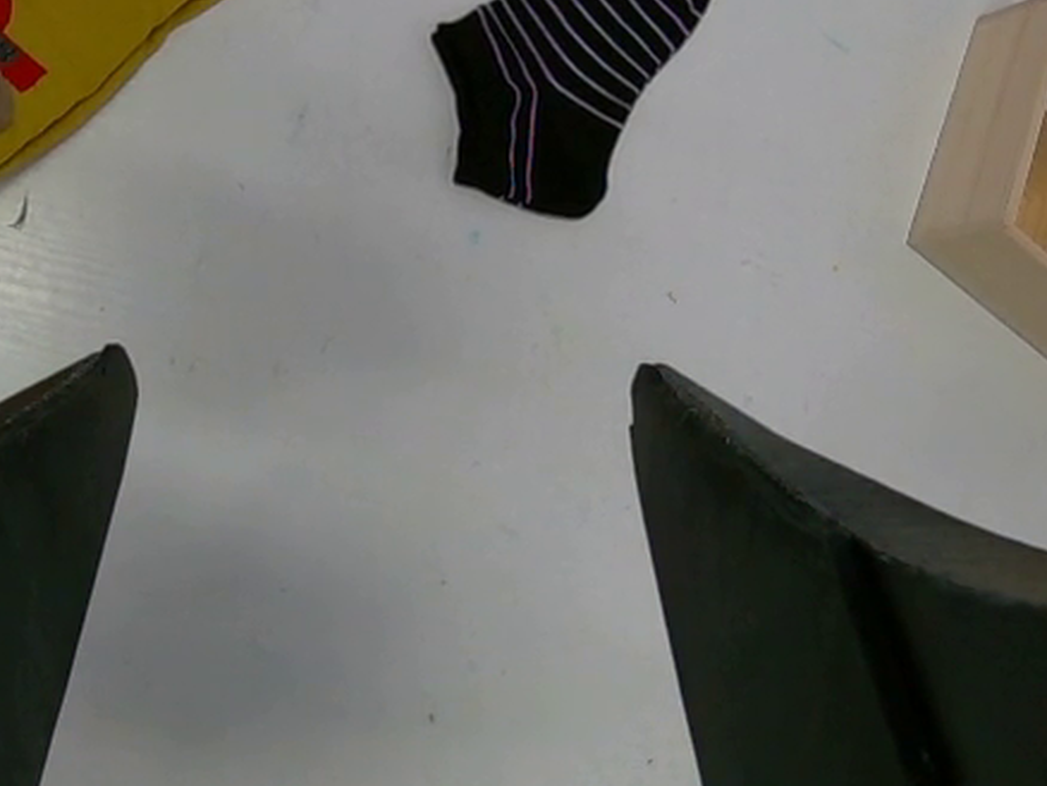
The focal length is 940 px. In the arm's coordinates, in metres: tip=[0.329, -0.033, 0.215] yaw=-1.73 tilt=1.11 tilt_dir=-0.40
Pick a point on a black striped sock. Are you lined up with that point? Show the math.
Black striped sock: pixel (550, 65)
Where the gripper would land if lowered vertically: (154, 406)
Offset right in the image ≈ 0.160 m
Offset up in the image ≈ 0.152 m
Image right, in the arm's axes = (cos(yaw), sin(yaw)) = (cos(-1.73), sin(-1.73)) = (-0.159, -0.987)
Image up, in the arm's axes = (-sin(yaw), cos(yaw)) = (0.987, -0.159)
Move = offset right × image right + offset up × image up = 0.160 × (-0.159, -0.987) + 0.152 × (0.987, -0.159) = (0.125, -0.182) m
Goal = tip + move = (0.329, -0.033) + (0.125, -0.182) = (0.454, -0.215) m
Distance to move = √(0.125² + (-0.182)²) = 0.221 m
Lined up (within 0.02 m)? 0.221 ≥ 0.02, so no
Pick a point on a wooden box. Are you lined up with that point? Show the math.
Wooden box: pixel (990, 228)
Where the gripper would land if lowered vertically: (154, 406)
Offset right in the image ≈ 0.394 m
Offset up in the image ≈ 0.096 m
Image right, in the arm's axes = (cos(yaw), sin(yaw)) = (cos(-1.73), sin(-1.73)) = (-0.159, -0.987)
Image up, in the arm's axes = (-sin(yaw), cos(yaw)) = (0.987, -0.159)
Move = offset right × image right + offset up × image up = 0.394 × (-0.159, -0.987) + 0.096 × (0.987, -0.159) = (0.032, -0.404) m
Goal = tip + move = (0.329, -0.033) + (0.032, -0.404) = (0.361, -0.437) m
Distance to move = √(0.032² + (-0.404)²) = 0.405 m
Lined up (within 0.02 m)? 0.405 ≥ 0.02, so no
